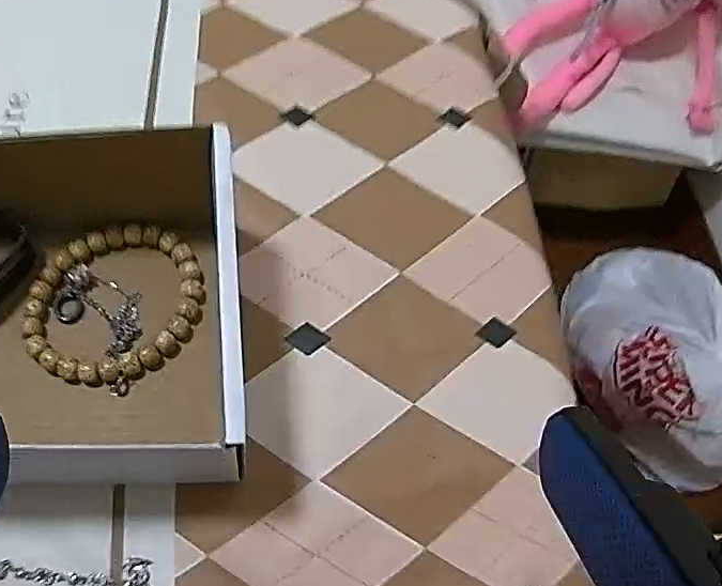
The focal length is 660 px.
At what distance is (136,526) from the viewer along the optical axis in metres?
0.233

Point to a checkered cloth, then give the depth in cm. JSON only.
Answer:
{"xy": [384, 268], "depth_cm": 29.7}

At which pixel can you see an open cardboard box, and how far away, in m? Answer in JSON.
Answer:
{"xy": [224, 279], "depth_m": 0.206}

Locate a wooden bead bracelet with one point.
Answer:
(111, 290)

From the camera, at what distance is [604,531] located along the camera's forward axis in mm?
91

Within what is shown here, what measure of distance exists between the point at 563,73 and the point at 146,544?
2.164 feet

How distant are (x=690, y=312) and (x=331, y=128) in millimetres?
518

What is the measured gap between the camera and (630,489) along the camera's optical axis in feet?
0.289

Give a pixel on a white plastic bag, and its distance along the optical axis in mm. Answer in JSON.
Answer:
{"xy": [667, 365], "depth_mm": 590}

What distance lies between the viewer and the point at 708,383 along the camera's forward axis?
58.5 cm

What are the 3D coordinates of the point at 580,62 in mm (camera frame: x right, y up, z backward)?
(266, 263, -717)

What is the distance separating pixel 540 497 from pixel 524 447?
2.3 cm

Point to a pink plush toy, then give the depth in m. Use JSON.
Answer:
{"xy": [630, 1], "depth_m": 0.695}

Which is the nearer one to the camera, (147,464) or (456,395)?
(147,464)

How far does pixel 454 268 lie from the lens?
302mm

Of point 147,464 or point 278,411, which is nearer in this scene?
point 147,464

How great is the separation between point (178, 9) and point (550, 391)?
0.292 m

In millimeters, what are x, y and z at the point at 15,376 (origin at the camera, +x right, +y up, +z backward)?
(-142, -38, -247)

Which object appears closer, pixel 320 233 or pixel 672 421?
pixel 320 233

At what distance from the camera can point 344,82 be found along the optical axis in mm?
342

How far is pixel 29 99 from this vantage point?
309 mm

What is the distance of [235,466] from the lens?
0.218 meters
